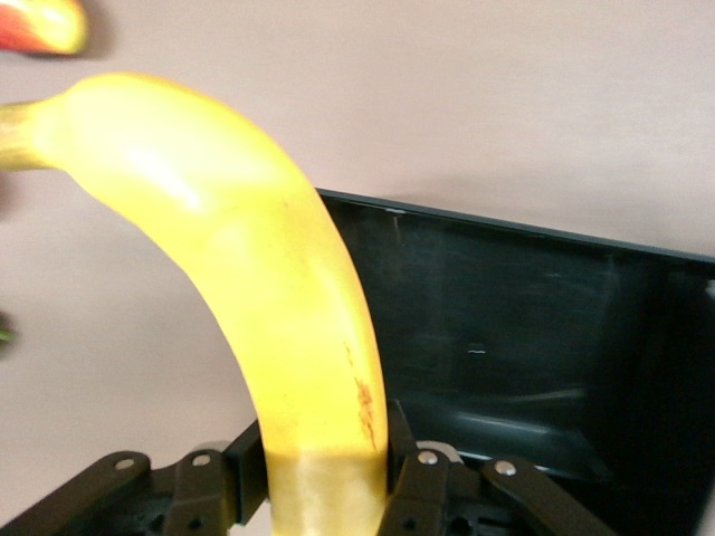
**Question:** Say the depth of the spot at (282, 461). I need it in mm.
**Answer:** 111 millimeters.

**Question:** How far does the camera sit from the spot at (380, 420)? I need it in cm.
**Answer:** 11 centimeters.

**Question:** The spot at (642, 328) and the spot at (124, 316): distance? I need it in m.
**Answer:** 0.48 meters.

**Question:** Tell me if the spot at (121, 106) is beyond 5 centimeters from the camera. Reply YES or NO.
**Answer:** YES.

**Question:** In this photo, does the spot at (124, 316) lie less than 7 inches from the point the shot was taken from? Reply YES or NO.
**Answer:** NO.

